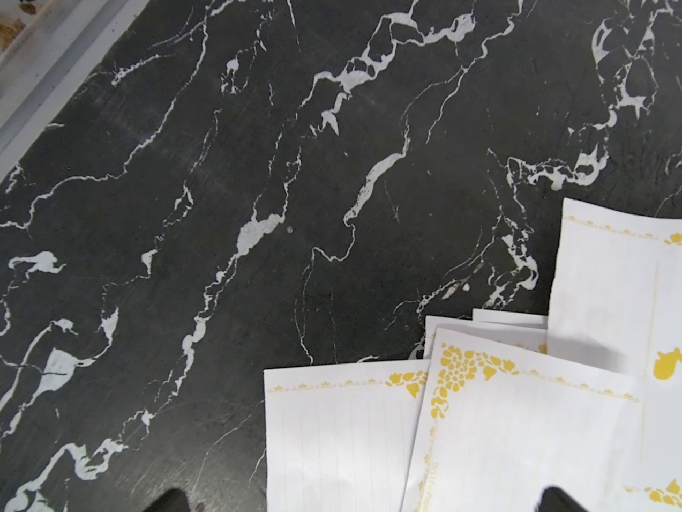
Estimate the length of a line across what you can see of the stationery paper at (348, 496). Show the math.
True span ≈ 6.5 cm
Edge pixels: (266, 498), (401, 495)
Span in pixels = sqrt((401 - 266)^2 + (498 - 495)^2) = 135 px
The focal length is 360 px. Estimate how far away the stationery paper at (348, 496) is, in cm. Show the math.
Distance = focal length * true span / span in pixels = 360 * 6.5 / 135 = 17.3 cm
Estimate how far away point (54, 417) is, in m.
0.165
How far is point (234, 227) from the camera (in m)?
0.181
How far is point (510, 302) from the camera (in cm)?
19.7
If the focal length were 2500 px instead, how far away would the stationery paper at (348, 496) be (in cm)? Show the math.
Distance = focal length * true span / span in pixels = 2500 * 6.5 / 135 = 120.4 cm
